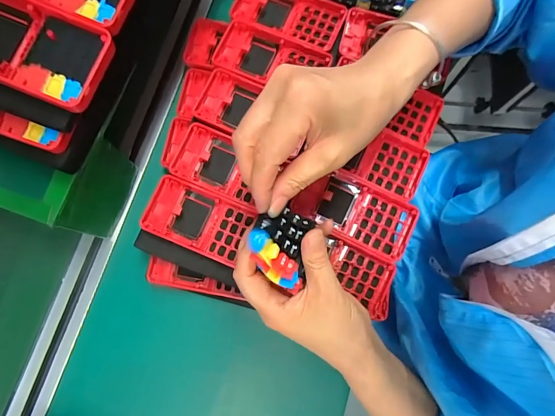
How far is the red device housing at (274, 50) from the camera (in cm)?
37.2
